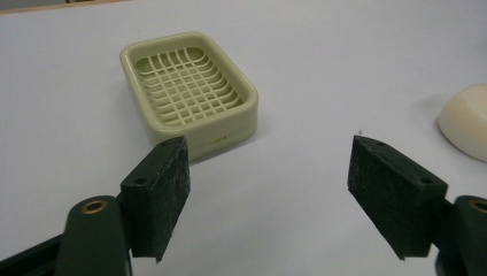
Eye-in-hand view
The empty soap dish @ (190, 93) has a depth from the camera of 21 cm.
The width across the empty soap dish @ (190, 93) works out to 8 cm.
